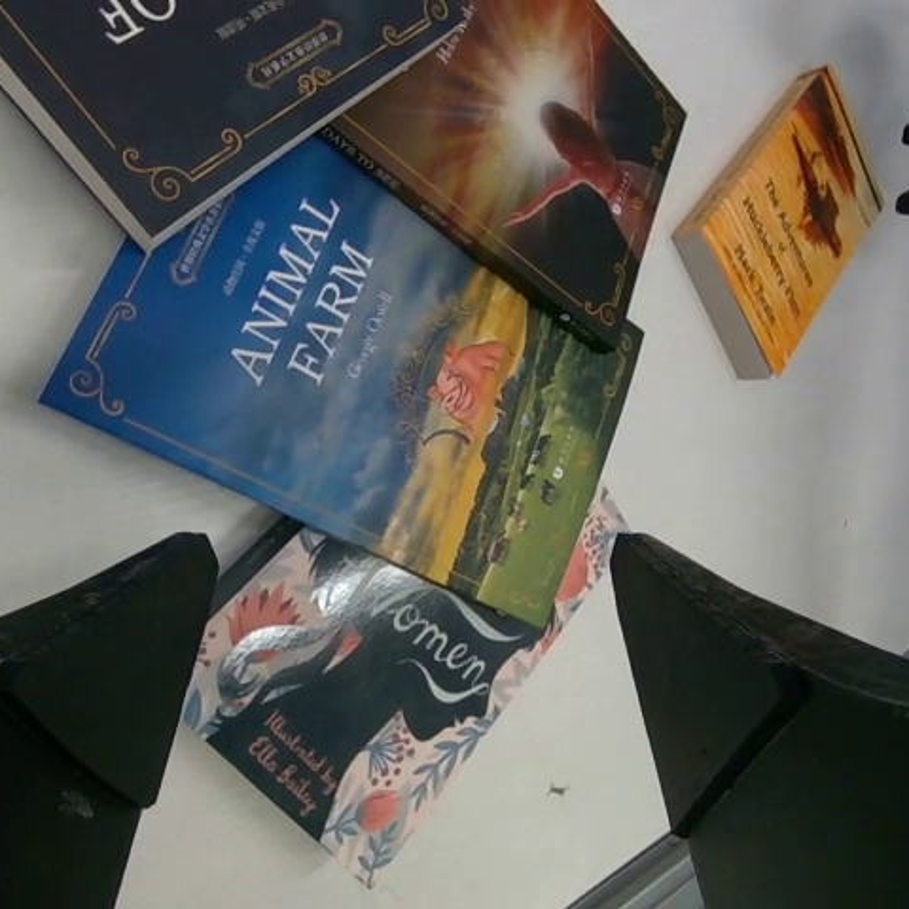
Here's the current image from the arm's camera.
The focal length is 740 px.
To find the blue Animal Farm book at x=309, y=349 in the image after spotting the sunset book at x=777, y=231, should I look right or left?
(1) left
(2) right
-> 1
If they were exactly equal in size, which would fill less of the frame: the sunset book at x=777, y=231 or the blue Animal Farm book at x=309, y=349?
(1) the sunset book
(2) the blue Animal Farm book
-> 1
If someone who confuses left with right were asked to point at the object on the right here, which would they point at, the sunset book at x=777, y=231 or the blue Animal Farm book at x=309, y=349?
(1) the blue Animal Farm book
(2) the sunset book
-> 1
